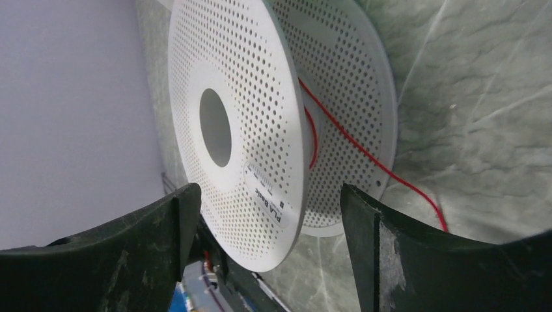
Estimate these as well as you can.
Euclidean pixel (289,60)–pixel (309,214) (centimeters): 15.2
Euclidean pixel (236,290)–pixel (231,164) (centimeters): 32.3
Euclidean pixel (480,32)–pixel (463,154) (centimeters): 5.1
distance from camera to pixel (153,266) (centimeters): 9.4
